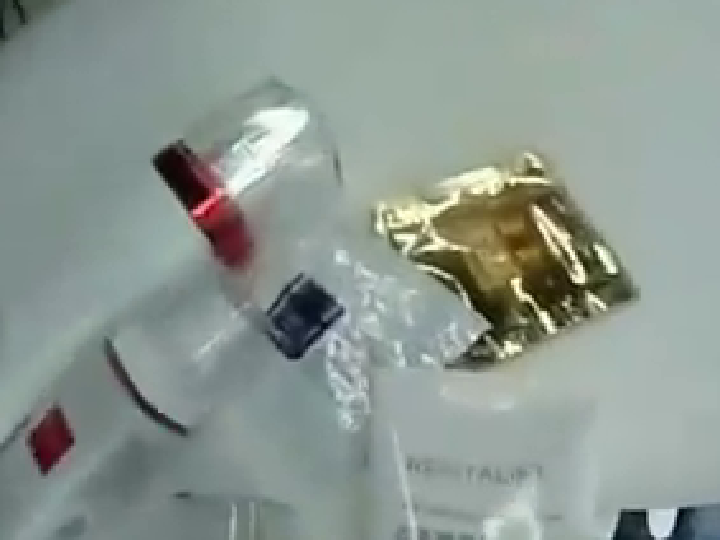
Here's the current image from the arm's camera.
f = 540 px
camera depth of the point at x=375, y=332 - 15.5 cm
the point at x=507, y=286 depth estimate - 15.4 cm
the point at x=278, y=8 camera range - 27.6 cm
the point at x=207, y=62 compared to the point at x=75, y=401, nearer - the point at x=75, y=401
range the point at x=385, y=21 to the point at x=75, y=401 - 21.3 cm
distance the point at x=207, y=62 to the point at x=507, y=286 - 19.8 cm
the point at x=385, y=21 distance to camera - 24.8 cm
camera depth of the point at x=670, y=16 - 22.2 cm
